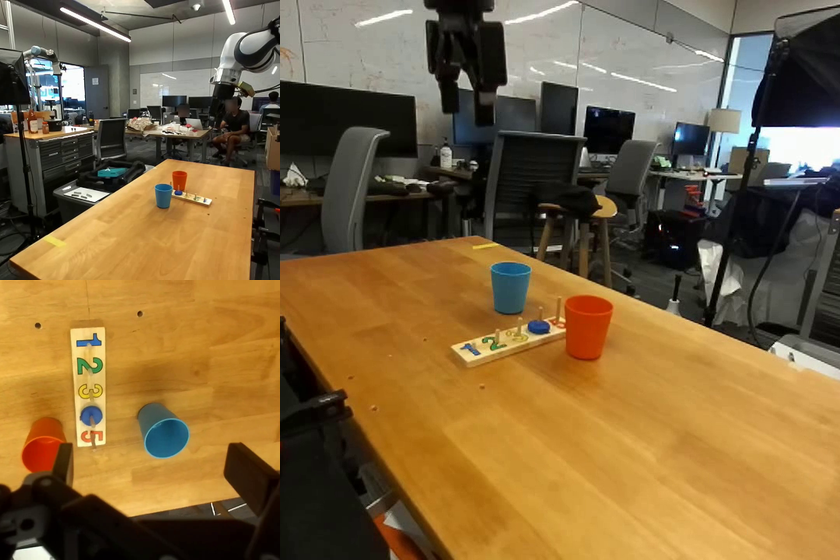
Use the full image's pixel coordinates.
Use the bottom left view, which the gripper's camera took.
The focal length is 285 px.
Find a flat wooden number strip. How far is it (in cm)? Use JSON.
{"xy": [89, 385], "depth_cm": 48.7}
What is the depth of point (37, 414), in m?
0.51
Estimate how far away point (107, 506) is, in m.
0.09
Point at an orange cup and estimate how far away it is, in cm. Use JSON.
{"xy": [43, 446], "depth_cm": 53.0}
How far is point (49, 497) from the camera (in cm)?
10.4
